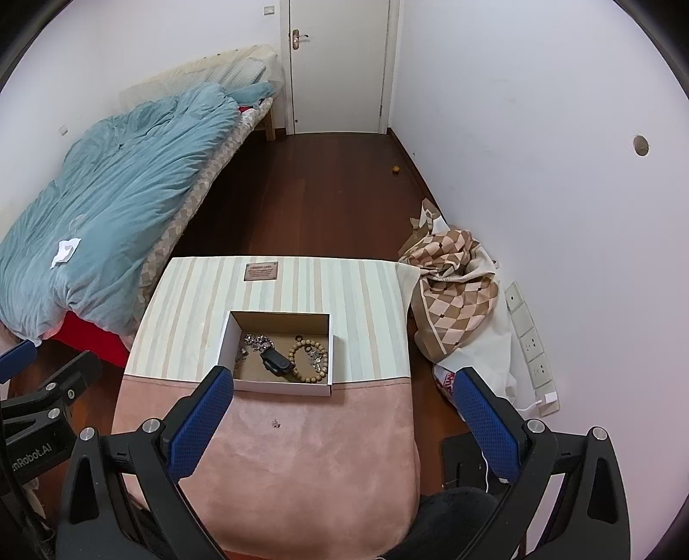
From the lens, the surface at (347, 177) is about 165.8 centimetres away.
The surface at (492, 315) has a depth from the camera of 78.2 centimetres.
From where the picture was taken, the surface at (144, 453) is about 5.1 centimetres away.
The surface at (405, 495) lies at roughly 31.8 centimetres from the camera.
